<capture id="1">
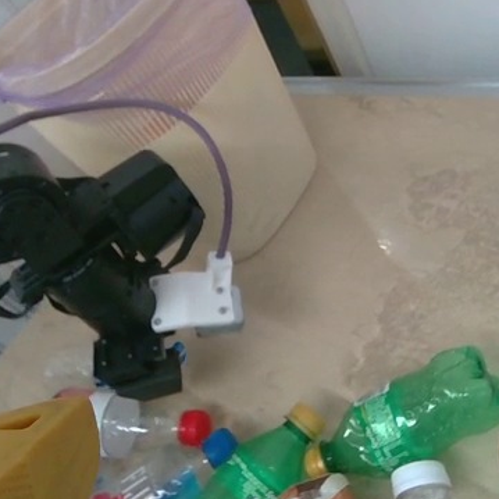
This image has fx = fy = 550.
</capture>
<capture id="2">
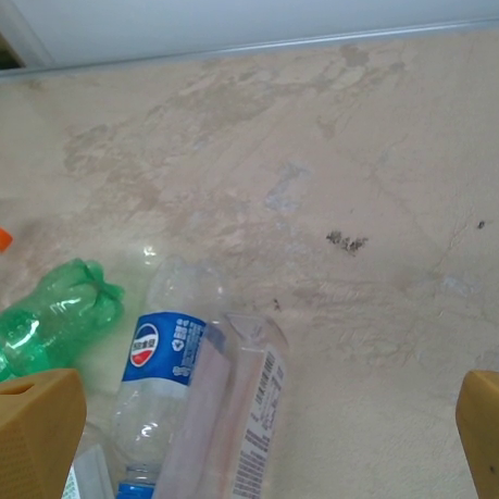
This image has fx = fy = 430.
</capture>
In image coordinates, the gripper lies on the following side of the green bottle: right.
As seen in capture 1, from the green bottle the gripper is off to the left.
